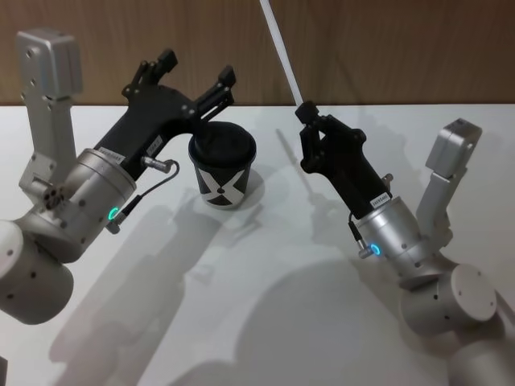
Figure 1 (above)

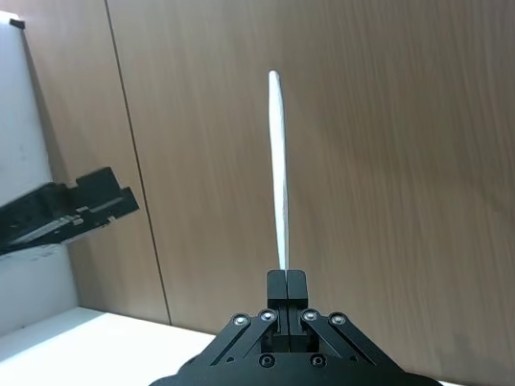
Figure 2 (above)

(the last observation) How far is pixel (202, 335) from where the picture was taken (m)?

0.543m

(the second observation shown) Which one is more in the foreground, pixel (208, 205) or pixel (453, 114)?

pixel (453, 114)

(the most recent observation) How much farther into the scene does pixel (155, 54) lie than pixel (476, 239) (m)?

0.203m

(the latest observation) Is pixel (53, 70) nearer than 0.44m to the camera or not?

nope

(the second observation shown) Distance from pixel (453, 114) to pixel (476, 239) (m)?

0.103m

